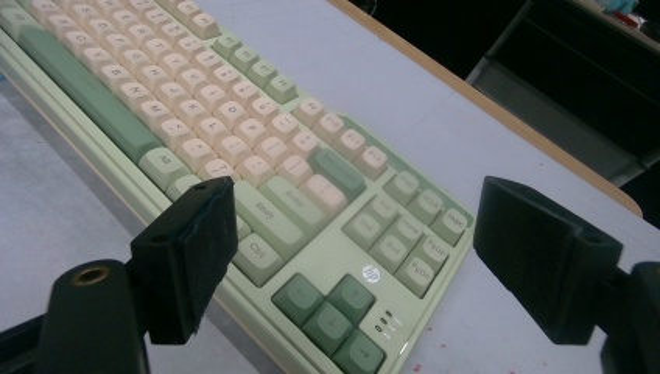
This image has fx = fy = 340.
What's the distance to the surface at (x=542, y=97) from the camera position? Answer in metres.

1.451 metres

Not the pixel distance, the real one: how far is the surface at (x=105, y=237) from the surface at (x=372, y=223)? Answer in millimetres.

141 millimetres

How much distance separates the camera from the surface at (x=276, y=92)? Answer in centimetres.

23.9 centimetres

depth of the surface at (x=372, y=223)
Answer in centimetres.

19.5 centimetres

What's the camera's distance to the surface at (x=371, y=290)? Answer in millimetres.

176 millimetres

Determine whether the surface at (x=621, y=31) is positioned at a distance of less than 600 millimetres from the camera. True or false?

false

